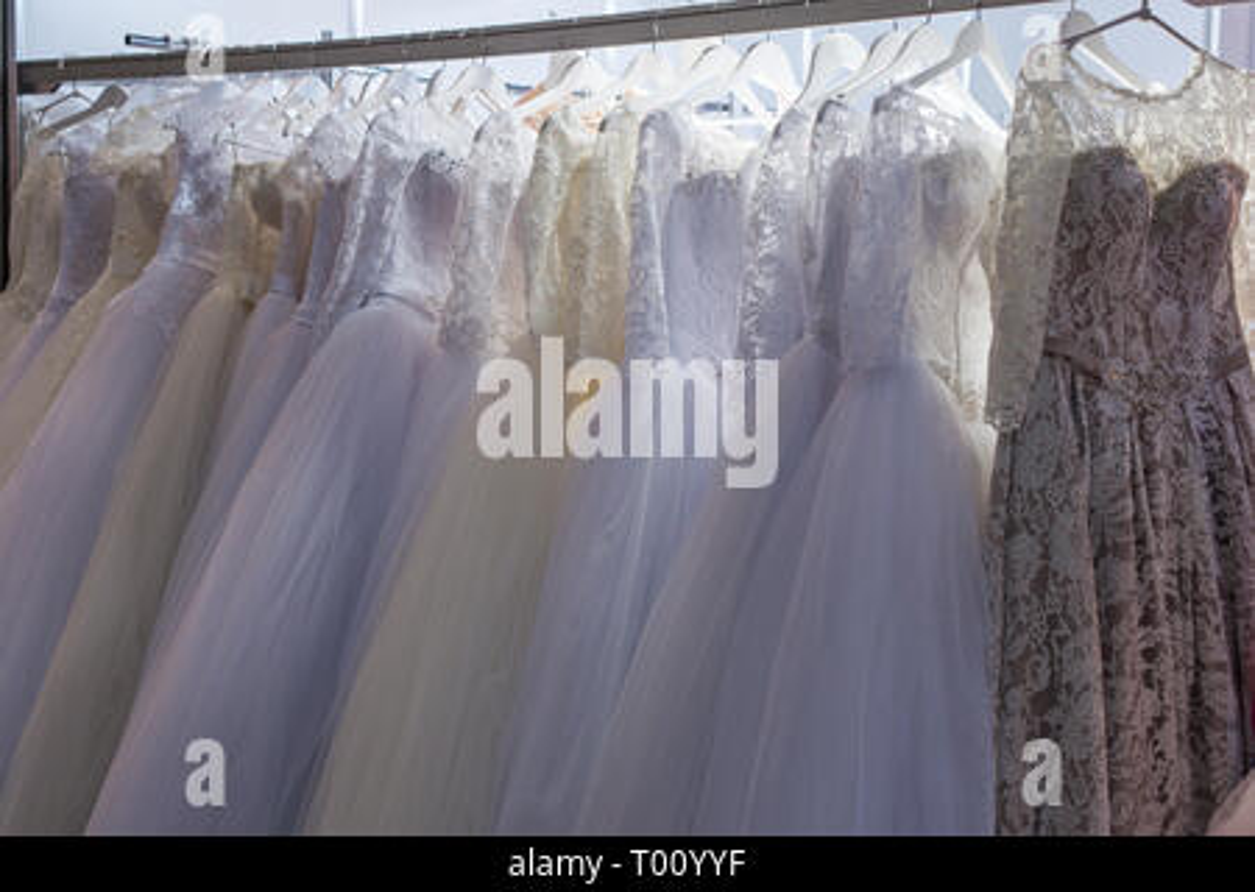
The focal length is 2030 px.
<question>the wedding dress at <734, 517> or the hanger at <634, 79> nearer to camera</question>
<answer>The wedding dress</answer>
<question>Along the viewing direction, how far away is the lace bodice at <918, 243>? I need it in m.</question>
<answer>3.08m</answer>
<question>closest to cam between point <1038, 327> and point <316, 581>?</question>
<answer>Point <1038, 327></answer>
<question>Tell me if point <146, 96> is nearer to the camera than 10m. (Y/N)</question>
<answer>Y</answer>
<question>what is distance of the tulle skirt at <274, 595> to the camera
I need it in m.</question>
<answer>3.39m</answer>
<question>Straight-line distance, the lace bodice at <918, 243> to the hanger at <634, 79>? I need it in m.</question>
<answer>0.76m</answer>
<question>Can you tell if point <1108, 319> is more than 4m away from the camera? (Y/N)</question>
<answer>N</answer>
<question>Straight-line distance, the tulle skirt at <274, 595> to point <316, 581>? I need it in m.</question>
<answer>0.08m</answer>
